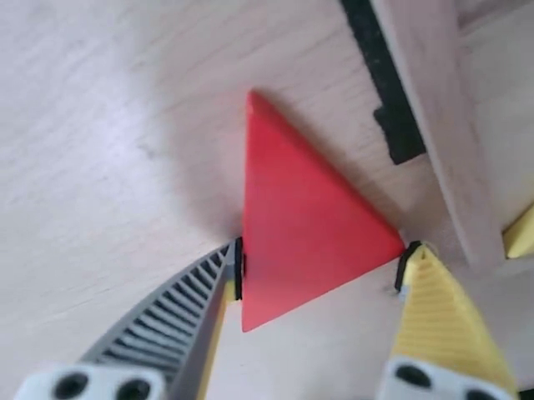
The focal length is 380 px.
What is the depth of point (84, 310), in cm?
13.3
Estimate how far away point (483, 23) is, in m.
0.07
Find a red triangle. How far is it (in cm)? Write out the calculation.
Location: (314, 235)
Edges: (244, 211), (378, 213)
Size in the image = sqrt((378 - 244)**2 + (213 - 211)**2) = 134 px
Physical size ~ 3.8 cm
Depth = focal length * physical size / size in the image = 380 * 3.8 / 134 = 10.8 cm
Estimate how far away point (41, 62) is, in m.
0.07
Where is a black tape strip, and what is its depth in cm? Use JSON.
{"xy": [394, 117], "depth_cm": 8.5}
